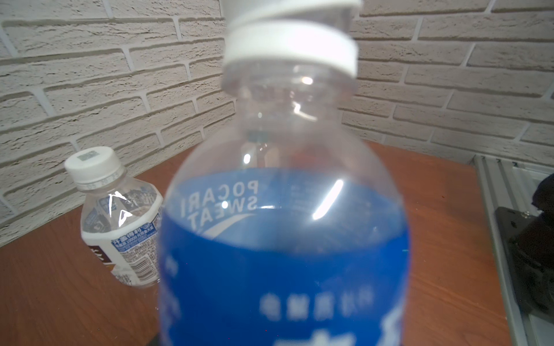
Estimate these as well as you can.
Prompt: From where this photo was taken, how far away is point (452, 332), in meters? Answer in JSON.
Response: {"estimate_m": 0.236}

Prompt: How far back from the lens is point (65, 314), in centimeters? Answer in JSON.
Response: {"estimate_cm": 26.5}

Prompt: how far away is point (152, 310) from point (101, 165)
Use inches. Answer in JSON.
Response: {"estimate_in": 8.7}

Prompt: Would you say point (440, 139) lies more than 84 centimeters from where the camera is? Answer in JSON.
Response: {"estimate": false}

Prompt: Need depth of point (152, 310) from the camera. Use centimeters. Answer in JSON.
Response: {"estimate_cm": 26.5}

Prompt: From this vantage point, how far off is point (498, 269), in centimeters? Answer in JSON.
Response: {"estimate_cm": 29.3}

